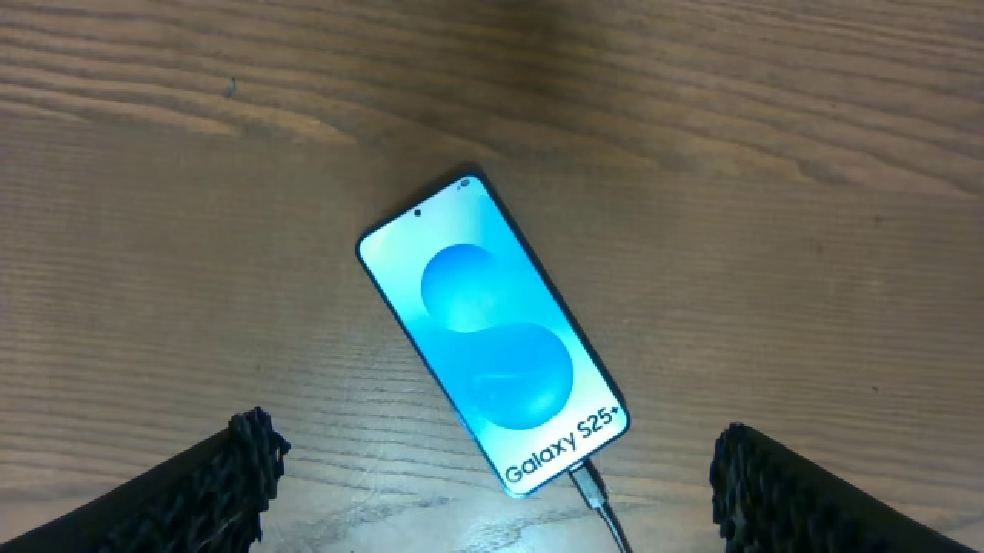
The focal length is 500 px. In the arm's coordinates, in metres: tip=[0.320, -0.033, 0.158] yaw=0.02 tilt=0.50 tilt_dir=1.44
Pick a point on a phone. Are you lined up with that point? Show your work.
Phone: at (492, 352)
Where the gripper would land: (468, 356)
Offset right in the picture ≈ 0.012 m
Offset up in the picture ≈ 0.003 m
Picture right, in the arm's axes = (cos(yaw), sin(yaw)) = (cos(0.02), sin(0.02)) = (1.000, 0.020)
Picture up, in the arm's axes = (-sin(yaw), cos(yaw)) = (-0.020, 1.000)
Move = offset right × picture right + offset up × picture up = 0.012 × (1.000, 0.020) + 0.003 × (-0.020, 1.000) = (0.012, 0.003) m
Goal = tip + move = (0.320, -0.033) + (0.012, 0.003) = (0.332, -0.030) m
Length of the move = √(0.012² + 0.003²) = 0.012 m
Lined up (within 0.02 m)? 0.012 < 0.02, so yes
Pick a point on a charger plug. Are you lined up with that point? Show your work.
Charger plug: at (589, 490)
Where the gripper would land: (468, 356)
Offset right in the picture ≈ 0.065 m
Offset up in the picture ≈ -0.070 m
Picture right, in the arm's axes = (cos(yaw), sin(yaw)) = (cos(0.02), sin(0.02)) = (1.000, 0.020)
Picture up, in the arm's axes = (-sin(yaw), cos(yaw)) = (-0.020, 1.000)
Move = offset right × picture right + offset up × picture up = 0.065 × (1.000, 0.020) + (-0.070) × (-0.020, 1.000) = (0.066, -0.069) m
Goal = tip + move = (0.320, -0.033) + (0.066, -0.069) = (0.386, -0.102) m
Length of the move = √(0.066² + (-0.069)²) = 0.095 m
Lined up (within 0.02 m)? 0.095 ≥ 0.02, so no
